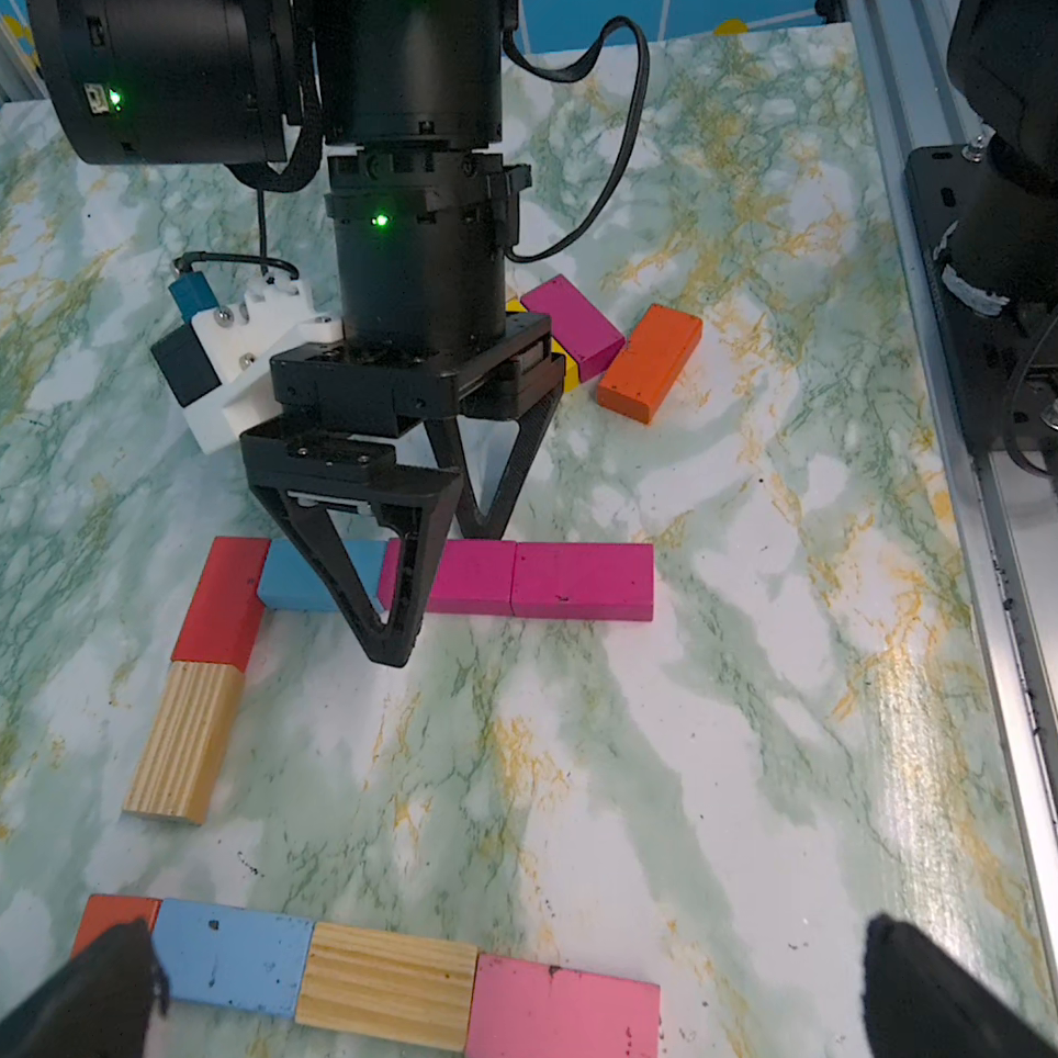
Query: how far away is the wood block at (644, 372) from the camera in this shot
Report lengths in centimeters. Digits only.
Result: 36.6
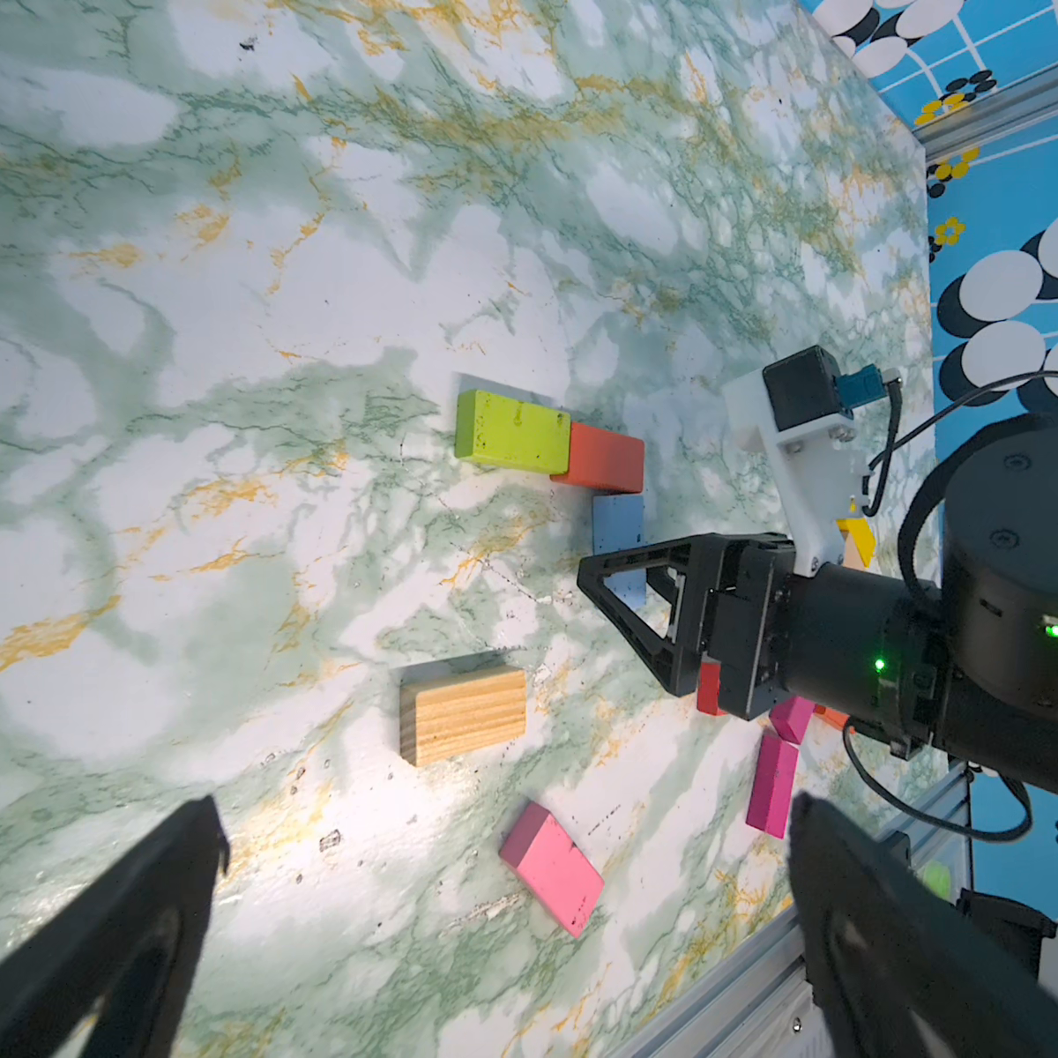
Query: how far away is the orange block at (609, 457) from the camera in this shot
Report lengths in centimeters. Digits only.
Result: 32.4
